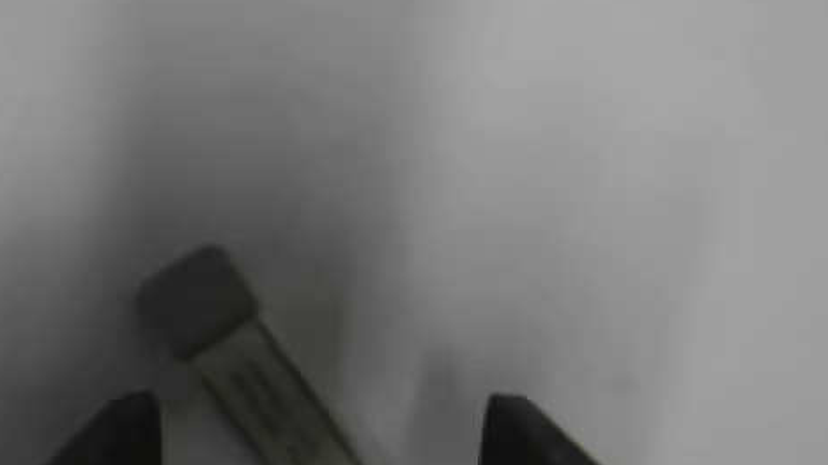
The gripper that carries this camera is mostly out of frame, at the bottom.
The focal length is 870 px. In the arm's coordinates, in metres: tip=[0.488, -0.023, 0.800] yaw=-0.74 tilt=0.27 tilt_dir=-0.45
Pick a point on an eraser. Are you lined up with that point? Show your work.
Eraser: pixel (275, 435)
Where the gripper would land: (279, 378)
Offset right in the image ≈ -0.001 m
Offset up in the image ≈ -0.009 m
Image right, in the arm's axes = (cos(yaw), sin(yaw)) = (cos(-0.74), sin(-0.74)) = (0.738, -0.674)
Image up, in the arm's axes = (-sin(yaw), cos(yaw)) = (0.674, 0.738)
Move = offset right × image right + offset up × image up = -0.001 × (0.738, -0.674) + (-0.009) × (0.674, 0.738) = (-0.007, -0.006) m
New position = tip + move = (0.488, -0.023) + (-0.007, -0.006) = (0.481, -0.029) m
Length of the move = √((-0.007)² + (-0.006)²) = 0.009 m
Lined up (within 0.02 m)? 0.009 < 0.02, so yes
